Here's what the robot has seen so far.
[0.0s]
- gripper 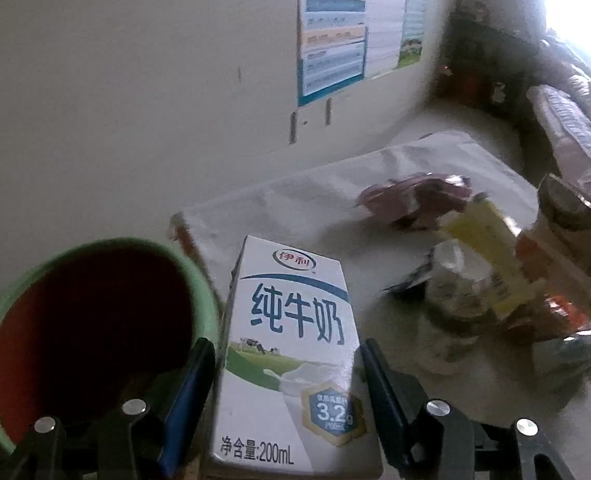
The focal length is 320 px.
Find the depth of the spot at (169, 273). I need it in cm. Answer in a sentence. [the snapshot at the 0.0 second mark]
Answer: The camera is 26.4 centimeters from the spot at (169, 273).
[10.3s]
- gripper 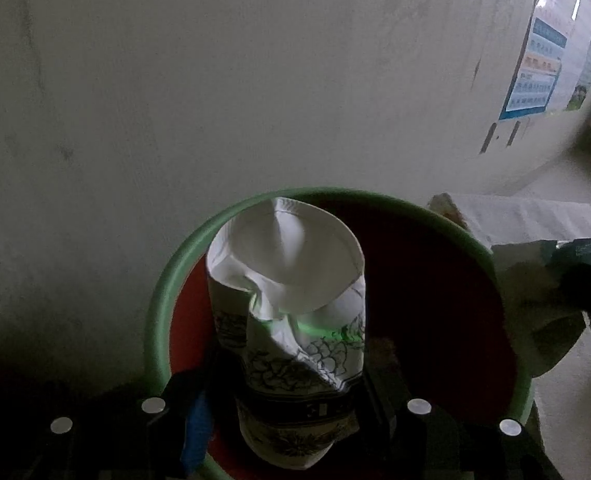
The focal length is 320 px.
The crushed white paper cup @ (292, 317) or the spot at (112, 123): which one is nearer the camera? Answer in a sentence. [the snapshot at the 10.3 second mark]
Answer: That's the crushed white paper cup @ (292, 317).
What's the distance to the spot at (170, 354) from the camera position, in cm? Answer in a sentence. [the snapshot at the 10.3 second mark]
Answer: The spot at (170, 354) sits about 16.1 centimeters away.
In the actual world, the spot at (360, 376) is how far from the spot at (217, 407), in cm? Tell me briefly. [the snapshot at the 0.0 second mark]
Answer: Somewhere around 5.0 centimeters.
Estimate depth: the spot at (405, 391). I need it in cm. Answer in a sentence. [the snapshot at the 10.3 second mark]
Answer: The camera is 8.0 centimeters from the spot at (405, 391).
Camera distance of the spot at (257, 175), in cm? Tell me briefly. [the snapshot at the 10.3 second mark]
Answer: Looks like 35.7 centimeters.
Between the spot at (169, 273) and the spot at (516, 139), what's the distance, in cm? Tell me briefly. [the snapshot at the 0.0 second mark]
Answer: Close to 229.7 centimeters.
